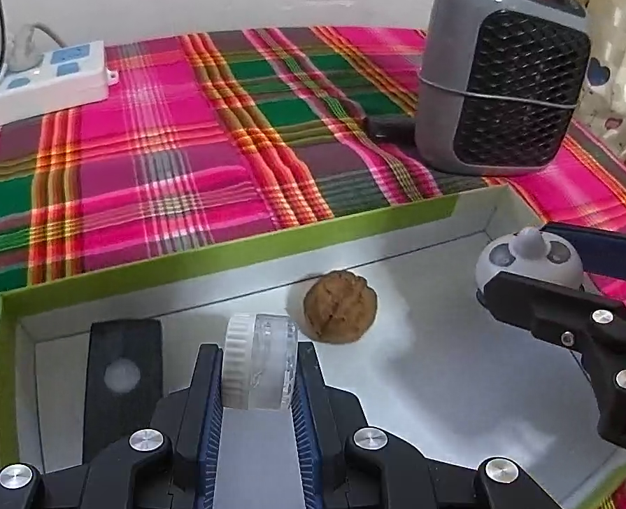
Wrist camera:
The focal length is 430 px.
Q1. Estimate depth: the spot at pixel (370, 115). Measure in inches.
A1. 12.2 inches

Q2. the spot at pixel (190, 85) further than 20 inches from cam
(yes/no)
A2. no

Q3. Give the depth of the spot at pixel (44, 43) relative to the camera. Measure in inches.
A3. 12.2 inches

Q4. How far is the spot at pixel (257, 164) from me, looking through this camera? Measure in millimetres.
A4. 248 millimetres

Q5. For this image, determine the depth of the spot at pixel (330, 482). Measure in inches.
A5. 2.8 inches

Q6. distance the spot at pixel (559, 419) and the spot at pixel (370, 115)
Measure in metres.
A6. 0.239 metres

